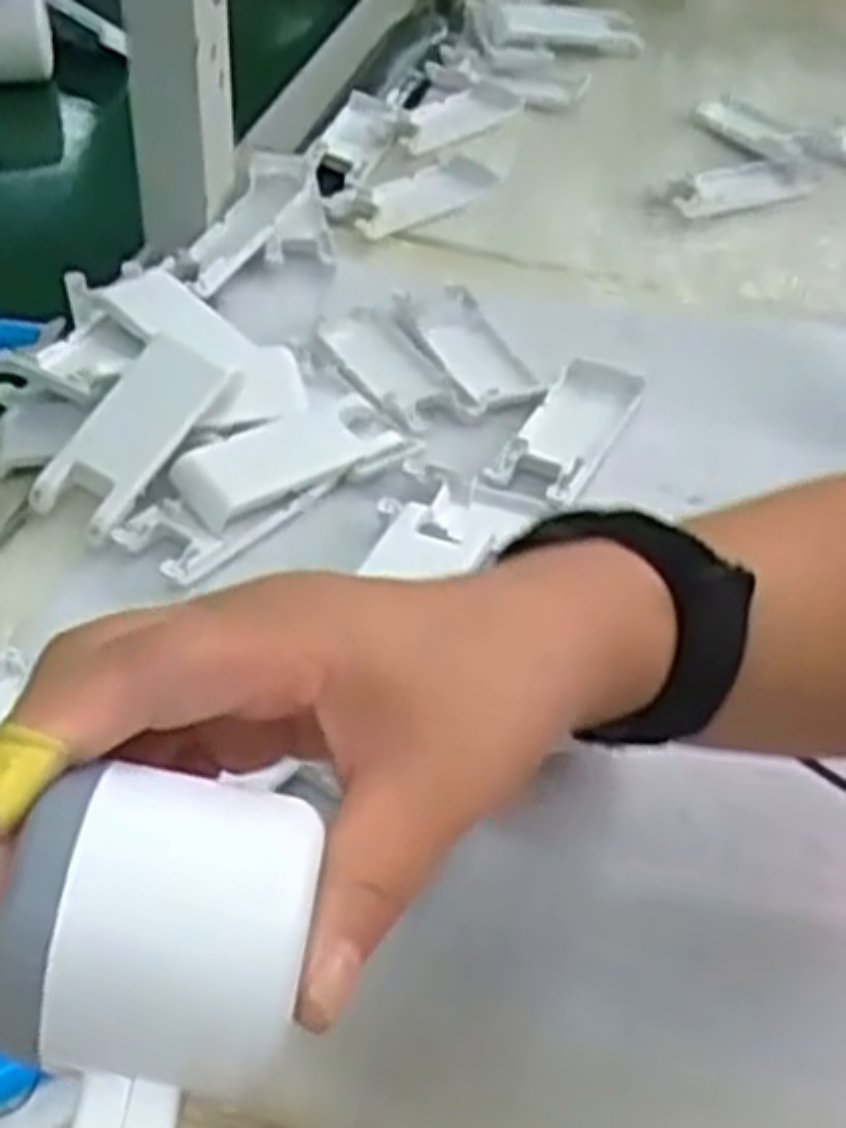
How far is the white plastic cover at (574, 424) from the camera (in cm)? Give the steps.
Edge pixels: (602, 363), (507, 486)
True span: about 7.2 cm
Span in the image = sqrt((602 - 507)^2 + (486 - 363)^2) = 155 px
Focal length: about 1370 px
Depth = focal length * true span / span in the image = 1370 * 7.2 / 155 = 63.6 cm
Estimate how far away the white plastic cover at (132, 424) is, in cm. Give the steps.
Edge pixels: (179, 341), (38, 513)
True span: about 9.7 cm
Span in the image = sqrt((179 - 38)^2 + (513 - 341)^2) = 222 px
Depth = focal length * true span / span in the image = 1370 * 9.7 / 222 = 59.9 cm
